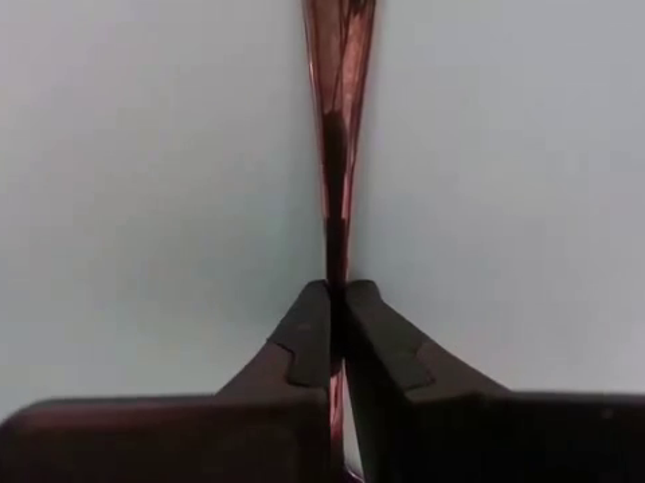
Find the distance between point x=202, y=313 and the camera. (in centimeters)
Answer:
9.8 cm
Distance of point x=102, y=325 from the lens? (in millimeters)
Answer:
97 mm
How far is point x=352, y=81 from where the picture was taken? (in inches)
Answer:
3.4 in
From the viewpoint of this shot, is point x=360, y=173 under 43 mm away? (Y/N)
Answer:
N
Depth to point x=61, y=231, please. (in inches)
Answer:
3.6 in
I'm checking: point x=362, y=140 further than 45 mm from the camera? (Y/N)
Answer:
Y
